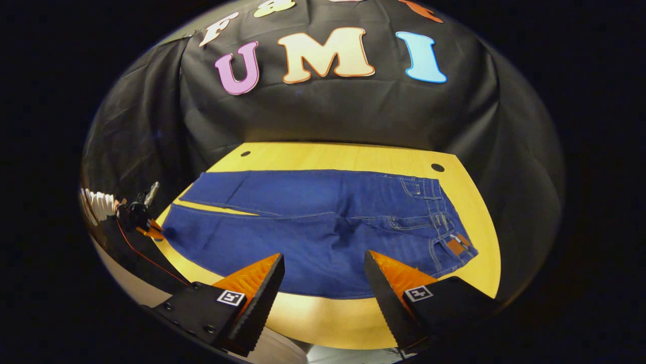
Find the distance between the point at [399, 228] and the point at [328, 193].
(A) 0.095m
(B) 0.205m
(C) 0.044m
B
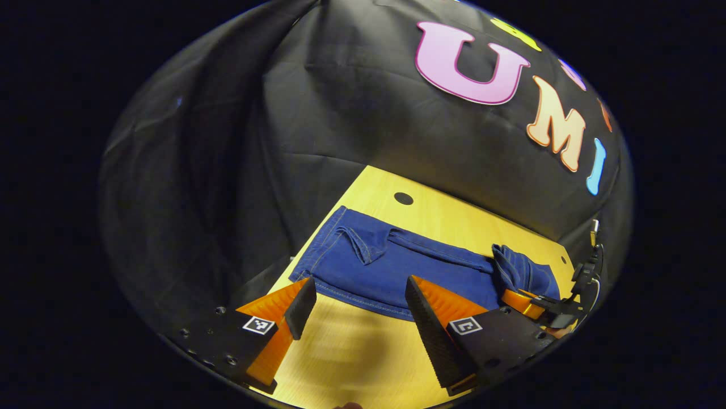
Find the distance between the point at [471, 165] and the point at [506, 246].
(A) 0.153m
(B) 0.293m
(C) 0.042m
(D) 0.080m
B
